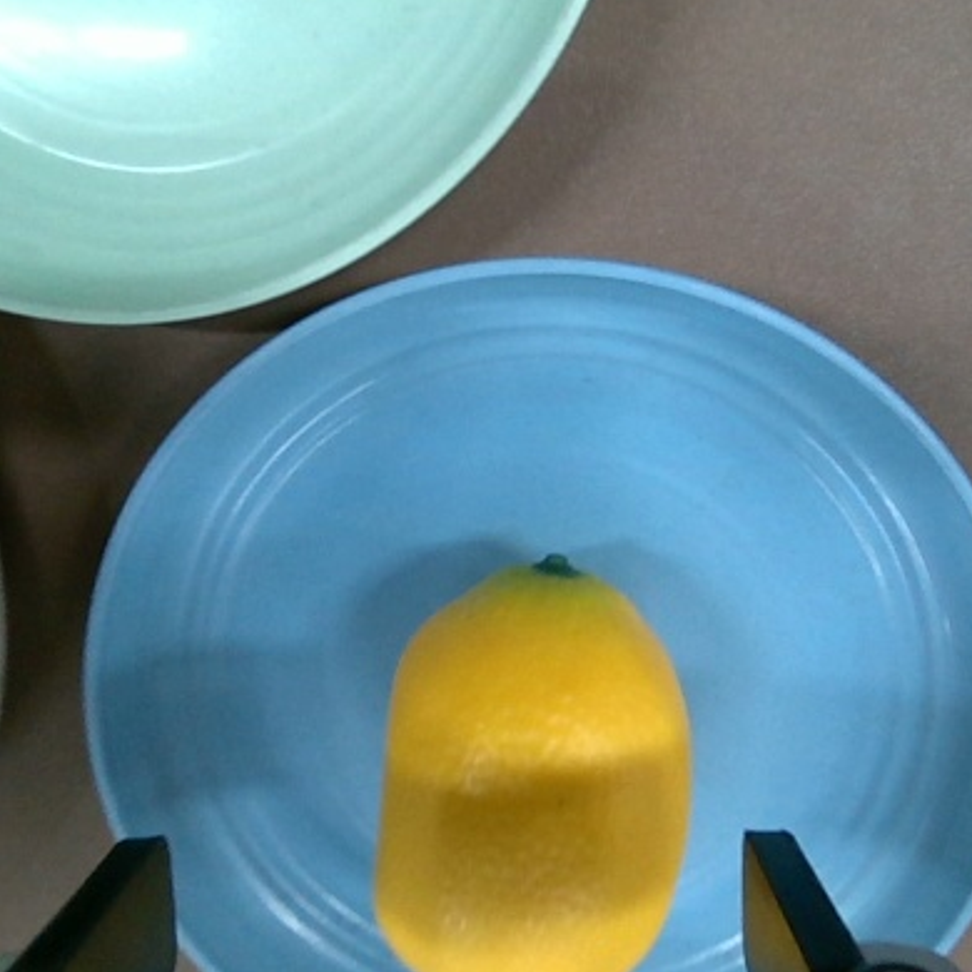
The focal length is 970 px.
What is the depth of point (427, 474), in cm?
20.8
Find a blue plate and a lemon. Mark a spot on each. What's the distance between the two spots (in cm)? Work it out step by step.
Blue plate: at (816, 547), depth: about 20.1 cm
Lemon: at (532, 781), depth: about 16.3 cm
Gap in the image plane: about 7.1 cm
Depth gap = 20.1 - 16.3 = 3.8 cm
Total distance = sqrt(gap in the image plane^2 + depth gap^2) = sqrt(7.1^2 + 3.8^2) = 8.1 cm
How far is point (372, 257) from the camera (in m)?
0.20
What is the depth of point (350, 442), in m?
0.20
